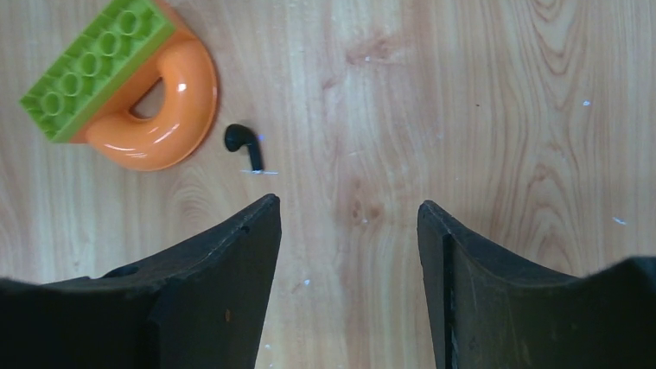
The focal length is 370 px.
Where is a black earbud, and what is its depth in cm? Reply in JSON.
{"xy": [240, 136], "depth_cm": 21.7}
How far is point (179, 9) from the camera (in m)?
0.226
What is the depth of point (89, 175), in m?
0.238
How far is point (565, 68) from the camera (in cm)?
19.5
